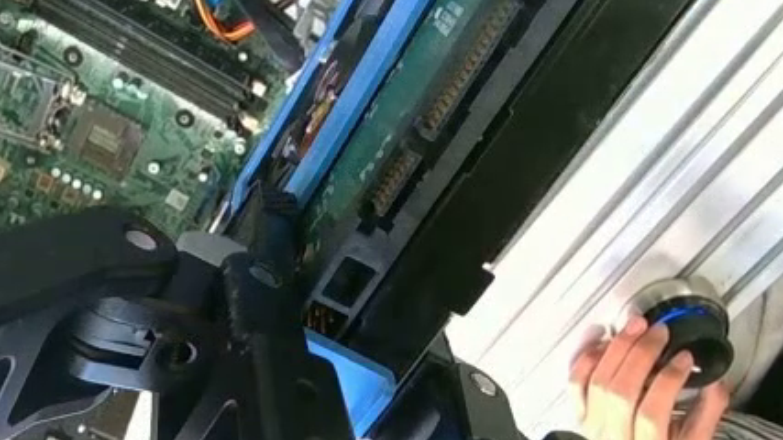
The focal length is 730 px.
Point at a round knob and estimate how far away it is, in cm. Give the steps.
Pixel: (686, 305)
Edges: (663, 280), (716, 379)
Span in the image = √((716 − 663)² + (379 − 280)²) = 112 px
Physical span ≈ 7.5 cm
Depth = focal length × physical span ÷ span in the image = 730 × 7.5 ÷ 112 = 48.9 cm
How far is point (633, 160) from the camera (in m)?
0.469
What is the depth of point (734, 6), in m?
0.419
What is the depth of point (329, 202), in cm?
14.2
